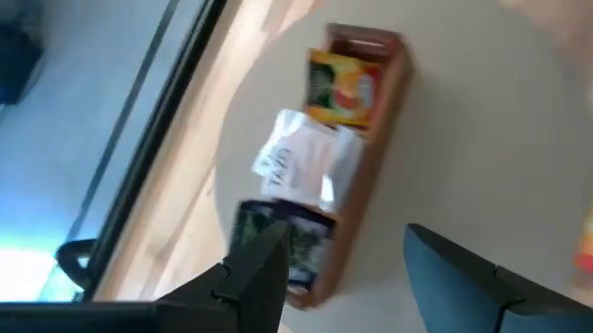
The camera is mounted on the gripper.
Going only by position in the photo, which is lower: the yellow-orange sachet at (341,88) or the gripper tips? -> the gripper tips
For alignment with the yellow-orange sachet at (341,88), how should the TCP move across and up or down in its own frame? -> 0.5 centimeters to the right, 3.6 centimeters up
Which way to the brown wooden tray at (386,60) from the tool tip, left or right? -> right
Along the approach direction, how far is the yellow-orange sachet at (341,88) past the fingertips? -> 19.7 centimeters
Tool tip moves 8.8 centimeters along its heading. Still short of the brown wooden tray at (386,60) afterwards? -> yes
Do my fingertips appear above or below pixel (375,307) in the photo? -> above
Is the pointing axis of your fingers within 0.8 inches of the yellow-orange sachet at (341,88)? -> no
